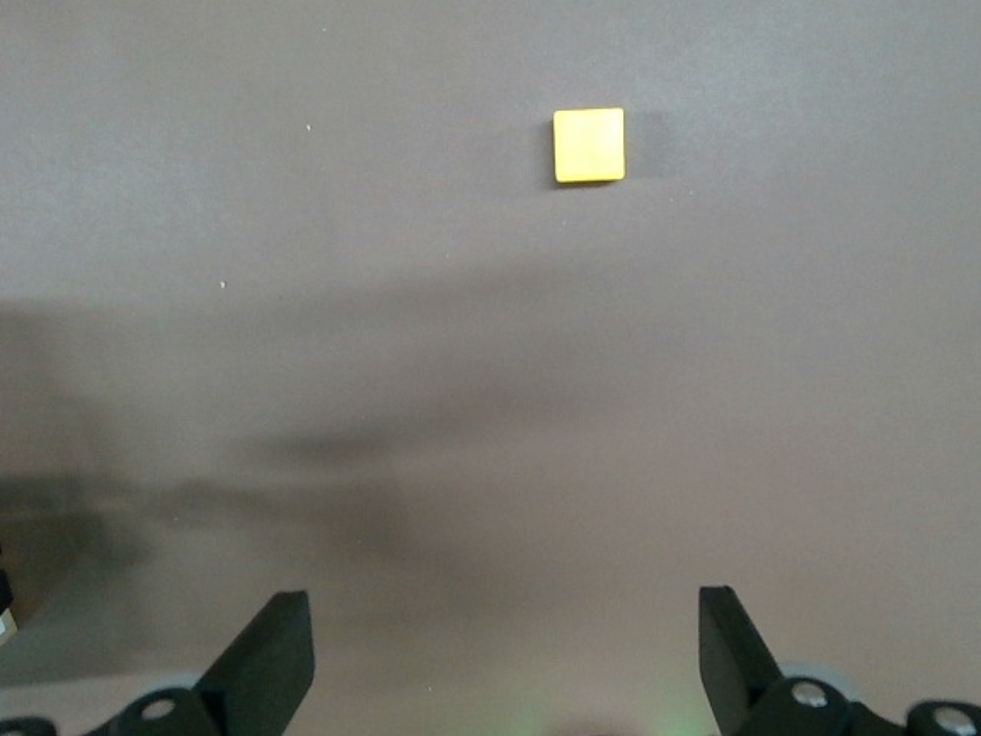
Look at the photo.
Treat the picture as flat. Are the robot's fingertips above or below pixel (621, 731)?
above

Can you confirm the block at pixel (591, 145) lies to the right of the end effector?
yes

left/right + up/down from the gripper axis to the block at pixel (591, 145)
right: 4.6 cm; up: 17.9 cm

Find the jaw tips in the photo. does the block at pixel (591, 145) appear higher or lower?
higher

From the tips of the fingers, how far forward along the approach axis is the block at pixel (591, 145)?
34.9 cm

